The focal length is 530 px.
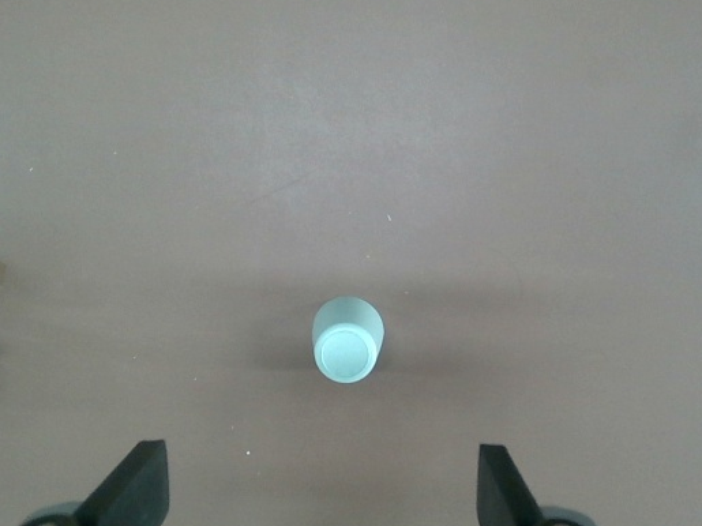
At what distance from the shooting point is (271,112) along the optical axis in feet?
1.745

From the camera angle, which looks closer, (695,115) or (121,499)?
(121,499)

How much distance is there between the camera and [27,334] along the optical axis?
1.863 feet

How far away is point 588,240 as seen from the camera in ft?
1.777

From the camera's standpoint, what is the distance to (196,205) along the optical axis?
1.792 ft

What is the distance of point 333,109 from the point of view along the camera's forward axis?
0.530 m

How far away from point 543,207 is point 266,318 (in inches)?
12.21

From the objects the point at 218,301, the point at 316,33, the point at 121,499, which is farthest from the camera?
the point at 218,301

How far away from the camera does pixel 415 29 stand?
51.8 centimetres

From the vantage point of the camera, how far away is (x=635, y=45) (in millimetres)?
515

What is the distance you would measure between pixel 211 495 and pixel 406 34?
0.534 metres

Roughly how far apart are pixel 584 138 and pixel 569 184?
0.048 m

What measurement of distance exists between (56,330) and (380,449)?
14.65 inches

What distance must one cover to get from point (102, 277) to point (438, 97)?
0.394m

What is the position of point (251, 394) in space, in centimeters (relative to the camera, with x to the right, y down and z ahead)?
(-10.7, 14.2, 57.2)

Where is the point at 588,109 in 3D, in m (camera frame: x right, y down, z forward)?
(0.239, -0.155, 0.524)

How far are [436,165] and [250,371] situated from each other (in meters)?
0.293

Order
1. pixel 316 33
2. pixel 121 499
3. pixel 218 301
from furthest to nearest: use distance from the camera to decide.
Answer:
pixel 218 301 → pixel 316 33 → pixel 121 499

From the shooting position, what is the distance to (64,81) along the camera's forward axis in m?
0.532

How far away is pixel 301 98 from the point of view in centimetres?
52.9

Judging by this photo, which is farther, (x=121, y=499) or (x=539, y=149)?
(x=539, y=149)

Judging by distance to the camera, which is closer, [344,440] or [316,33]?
[316,33]

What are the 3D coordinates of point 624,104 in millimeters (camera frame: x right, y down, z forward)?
(276, -160, 522)
